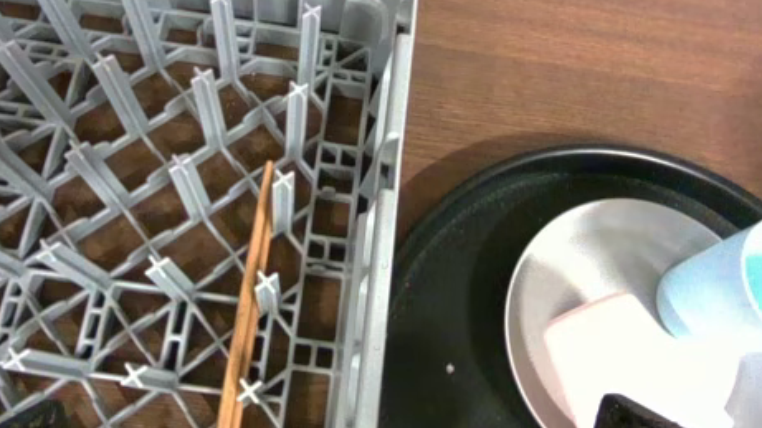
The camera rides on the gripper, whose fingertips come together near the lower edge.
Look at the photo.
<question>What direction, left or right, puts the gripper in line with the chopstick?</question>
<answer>left</answer>
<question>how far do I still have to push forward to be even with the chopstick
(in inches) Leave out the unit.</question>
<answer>6.1</answer>
